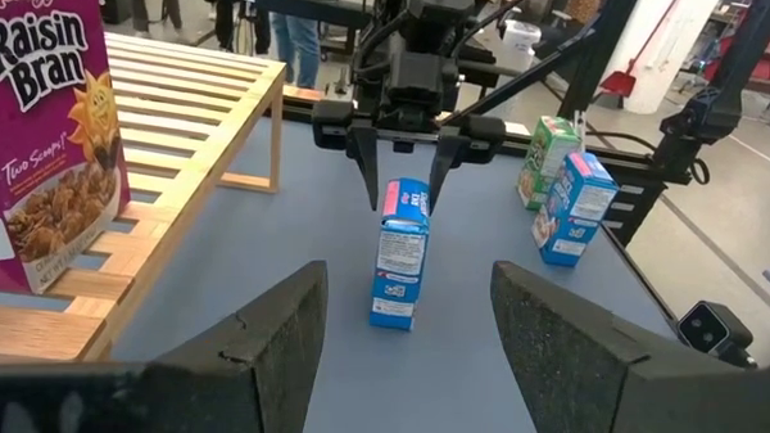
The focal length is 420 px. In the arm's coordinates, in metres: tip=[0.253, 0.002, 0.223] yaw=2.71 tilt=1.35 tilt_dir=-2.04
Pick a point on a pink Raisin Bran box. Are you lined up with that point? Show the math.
Pink Raisin Bran box: pixel (42, 175)
Spot straight below the gripper: below the picture
Gap right in the picture ≈ -0.132 m
Gap up in the picture ≈ 0.053 m
Picture right, in the arm's axes = (cos(yaw), sin(yaw)) = (cos(2.71), sin(2.71)) = (-0.908, 0.418)
Picture up, in the arm's axes = (-sin(yaw), cos(yaw)) = (-0.418, -0.908)
Move = gap right * picture right + gap up * picture up = -0.132 * (-0.908, 0.418) + 0.053 * (-0.418, -0.908) = (0.098, -0.103) m
Target = tip + move = (0.253, 0.002) + (0.098, -0.103) = (0.351, -0.101) m
Distance to move = sqrt(0.098^2 + (-0.103)^2) = 0.142 m
Lined up (within 0.02 m)? 0.142 >= 0.02, so no
